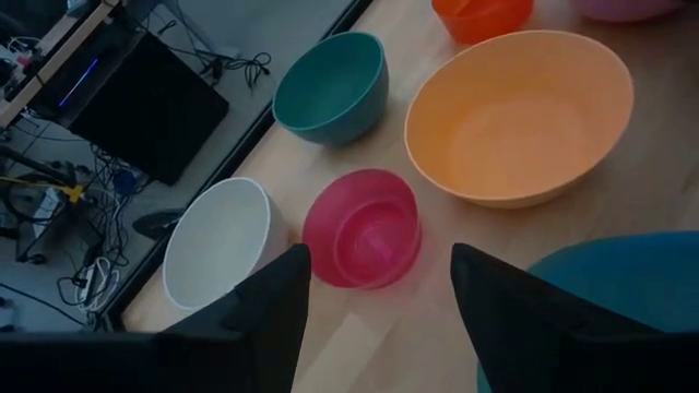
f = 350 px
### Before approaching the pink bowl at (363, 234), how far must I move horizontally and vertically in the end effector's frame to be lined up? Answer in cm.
right: 0.1 cm, then down: 10.4 cm

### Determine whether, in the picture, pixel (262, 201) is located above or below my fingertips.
above

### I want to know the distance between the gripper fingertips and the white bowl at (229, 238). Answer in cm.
36.9 cm

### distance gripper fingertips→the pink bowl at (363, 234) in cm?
26.0 cm

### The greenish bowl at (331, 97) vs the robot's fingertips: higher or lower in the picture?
higher

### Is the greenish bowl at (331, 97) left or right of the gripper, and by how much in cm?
left: 3.9 cm

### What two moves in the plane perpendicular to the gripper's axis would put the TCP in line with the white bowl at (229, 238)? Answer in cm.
left: 16.3 cm, then down: 14.0 cm

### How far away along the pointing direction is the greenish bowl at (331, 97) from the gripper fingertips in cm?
38.9 cm

